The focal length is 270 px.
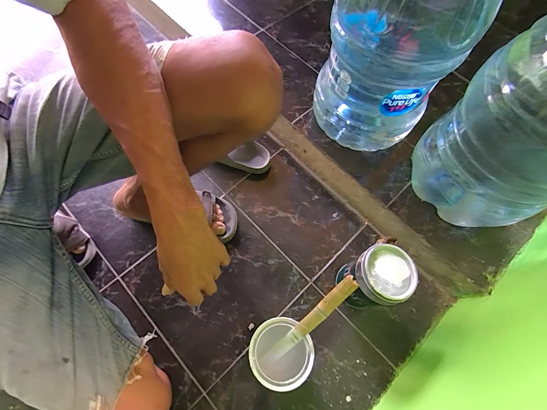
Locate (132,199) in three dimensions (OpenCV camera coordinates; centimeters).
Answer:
(-28.6, -1.2, 55.4)

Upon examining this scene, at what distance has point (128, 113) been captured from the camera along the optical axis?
26.2cm

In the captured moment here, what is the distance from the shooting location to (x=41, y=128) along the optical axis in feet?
1.111

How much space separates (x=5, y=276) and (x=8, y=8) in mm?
964

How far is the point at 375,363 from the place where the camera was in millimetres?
558

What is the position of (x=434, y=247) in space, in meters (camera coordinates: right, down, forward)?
(0.338, 0.090, 0.575)

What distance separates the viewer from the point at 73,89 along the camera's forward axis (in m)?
0.323

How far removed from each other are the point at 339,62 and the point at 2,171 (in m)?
0.543

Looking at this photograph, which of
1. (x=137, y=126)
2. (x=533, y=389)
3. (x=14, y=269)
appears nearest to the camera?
(x=137, y=126)

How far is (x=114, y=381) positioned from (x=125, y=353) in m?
0.037

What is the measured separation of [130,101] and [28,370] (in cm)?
37.6

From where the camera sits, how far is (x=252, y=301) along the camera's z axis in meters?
0.599

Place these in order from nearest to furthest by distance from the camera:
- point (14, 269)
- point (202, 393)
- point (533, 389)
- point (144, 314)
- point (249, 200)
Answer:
point (14, 269) < point (533, 389) < point (202, 393) < point (144, 314) < point (249, 200)

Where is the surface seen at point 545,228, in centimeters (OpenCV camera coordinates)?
(57.1, 5.0, 57.5)

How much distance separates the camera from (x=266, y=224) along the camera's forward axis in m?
0.673

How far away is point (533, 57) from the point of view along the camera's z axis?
14.14 inches

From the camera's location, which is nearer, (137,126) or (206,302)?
(137,126)

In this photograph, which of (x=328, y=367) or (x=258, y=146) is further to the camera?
(x=258, y=146)

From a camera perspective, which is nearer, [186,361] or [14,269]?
[14,269]

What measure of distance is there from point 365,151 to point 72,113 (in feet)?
1.827

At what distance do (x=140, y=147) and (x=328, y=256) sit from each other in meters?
0.493

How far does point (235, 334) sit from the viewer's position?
56.8 cm

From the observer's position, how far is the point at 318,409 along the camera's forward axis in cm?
52.3
